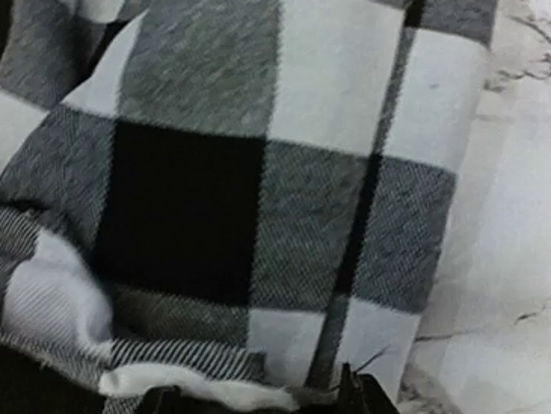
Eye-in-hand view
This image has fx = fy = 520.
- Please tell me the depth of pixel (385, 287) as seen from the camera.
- 12.4 centimetres or so.
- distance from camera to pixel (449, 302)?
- Pixel (449, 302) sits about 13.3 centimetres away.
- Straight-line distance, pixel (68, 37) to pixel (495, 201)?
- Around 13.7 centimetres.
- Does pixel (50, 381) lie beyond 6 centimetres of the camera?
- yes
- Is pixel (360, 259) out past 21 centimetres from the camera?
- no
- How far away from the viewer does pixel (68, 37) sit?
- Roughly 15.0 centimetres.
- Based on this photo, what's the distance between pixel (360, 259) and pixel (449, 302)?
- The distance is about 3.0 centimetres.
